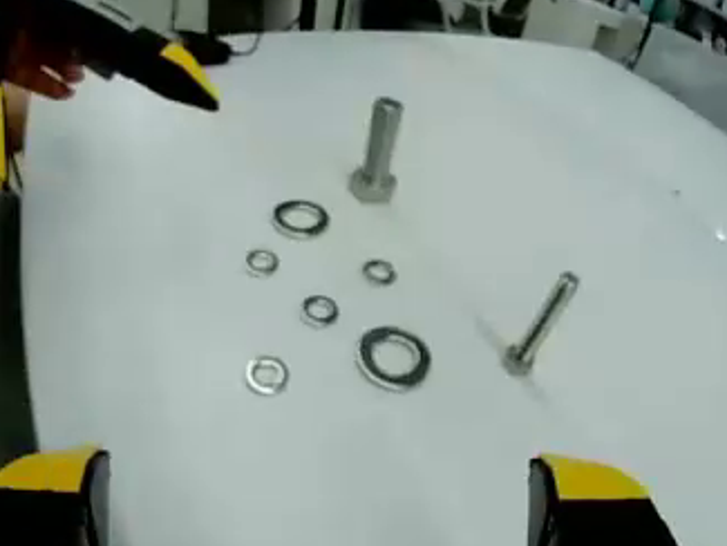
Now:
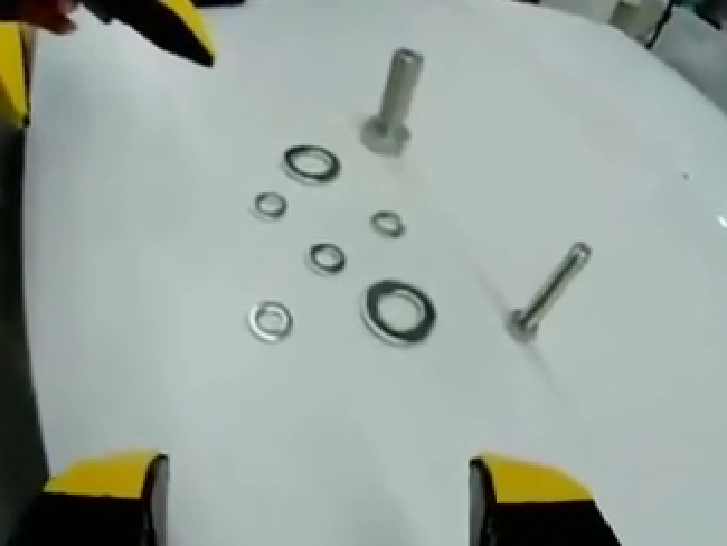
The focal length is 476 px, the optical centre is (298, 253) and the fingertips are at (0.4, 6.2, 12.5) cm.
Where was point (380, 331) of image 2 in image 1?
[376, 378]
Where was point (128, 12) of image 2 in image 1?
[130, 66]
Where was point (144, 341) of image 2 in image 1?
[144, 398]
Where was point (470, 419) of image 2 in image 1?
[471, 456]
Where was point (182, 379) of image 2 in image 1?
[182, 434]
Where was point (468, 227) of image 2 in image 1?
[459, 268]
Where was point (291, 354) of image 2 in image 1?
[288, 407]
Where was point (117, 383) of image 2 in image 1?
[119, 439]
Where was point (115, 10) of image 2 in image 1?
[116, 64]
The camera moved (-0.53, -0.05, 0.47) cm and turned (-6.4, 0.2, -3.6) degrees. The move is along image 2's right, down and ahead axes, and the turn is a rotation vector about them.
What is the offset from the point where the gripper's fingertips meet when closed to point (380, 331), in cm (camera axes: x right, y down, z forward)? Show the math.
Match in image 1: (376, 378)
Lens distortion: small
Corrected for the turn = (376, 378) rotated by (6.4, -0.2, 3.6) degrees = (366, 327)
Parallax in x = 366 - 380 = -14 px
Pixels from centre = 366 - 298 = 68 px
Depth = (focal length * move right - pixels from centre * move ahead) / parallax = (476 * (-0.53) - 68 * 0.47) / (-14) = (-252.28 - 31.96) / (-14) = -284.24 / (-14) = 20.3 cm
Right of the camera = (x - centre x) * depth / focal length = (380 - 298) * 20.3 / 476 = 3.5 cm
Down from the camera = (y - centre y) * depth / focal length = (331 - 253) * 20.3 / 476 = 3.3 cm
From the fingertips = (right, down, depth) - fingertips = (3.5, 3.3, 20.3) - (0.4, 6.2, 12.5) = (3.1, -2.9, 7.8) cm
Between the fingers? no
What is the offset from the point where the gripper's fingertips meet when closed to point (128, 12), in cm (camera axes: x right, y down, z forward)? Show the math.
Match in image 1: (130, 66)
Lens distortion: too large to triangulate
Estimated depth: about 22.6 cm
Right of the camera: about -9.3 cm
Down from the camera: about -13.3 cm
From the fingertips = (right, down, depth) - fingertips = (-9.3, -13.3, 22.6) - (0.4, 6.2, 12.5) = (-9.7, -19.5, 10.1) cm
Between the fingers? no
